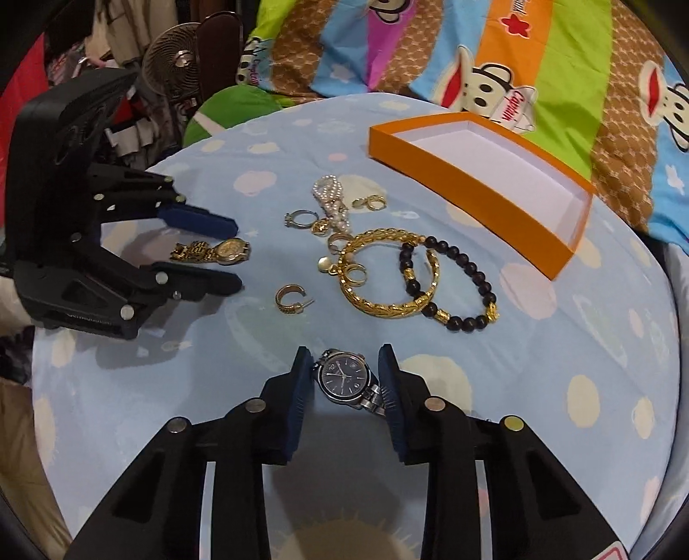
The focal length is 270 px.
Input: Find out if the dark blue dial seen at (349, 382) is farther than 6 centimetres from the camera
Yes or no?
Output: Yes.
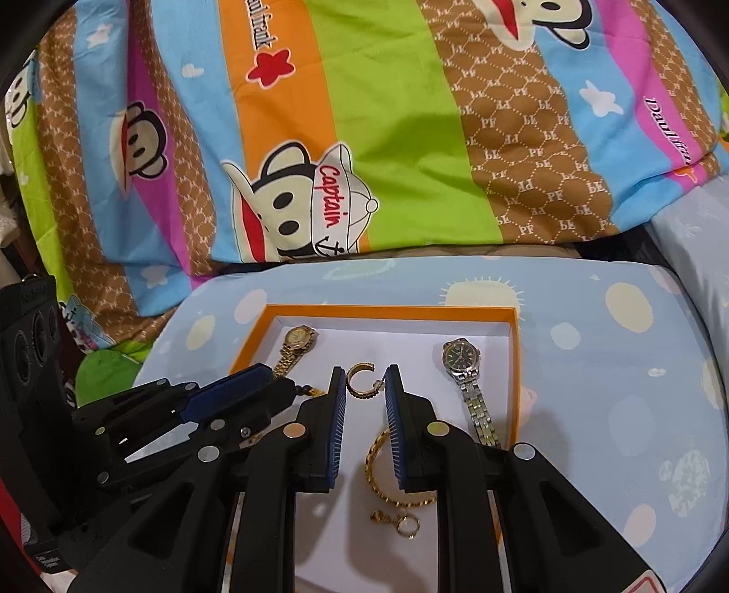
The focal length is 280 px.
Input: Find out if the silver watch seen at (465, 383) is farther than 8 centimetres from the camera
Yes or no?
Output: Yes.
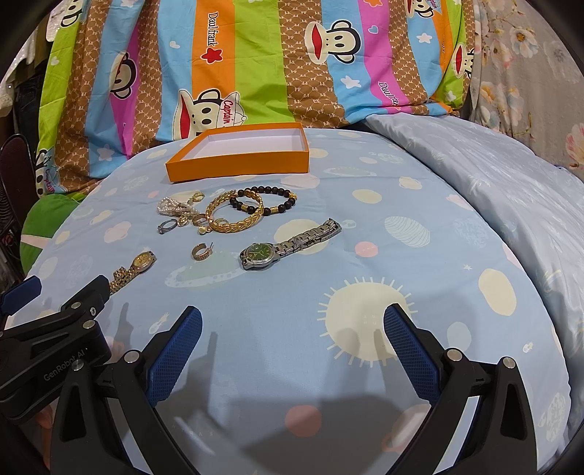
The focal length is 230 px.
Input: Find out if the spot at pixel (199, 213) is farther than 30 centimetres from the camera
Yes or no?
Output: No.
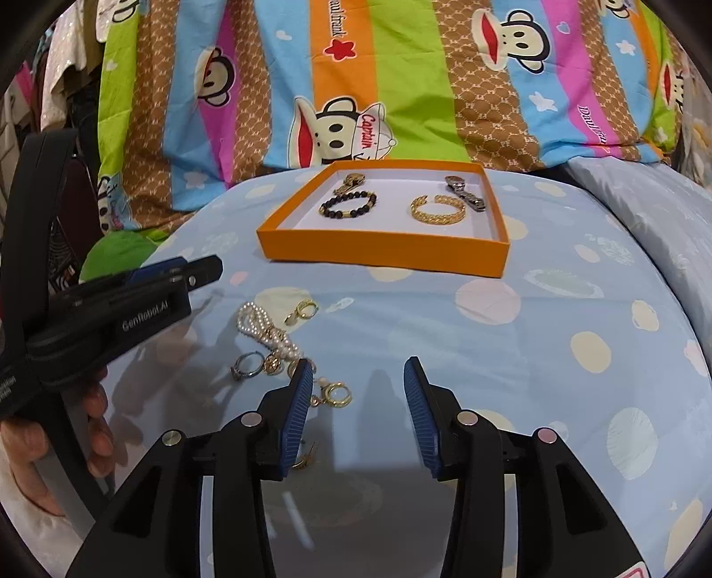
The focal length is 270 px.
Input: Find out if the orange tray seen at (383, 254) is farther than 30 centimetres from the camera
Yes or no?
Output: No.
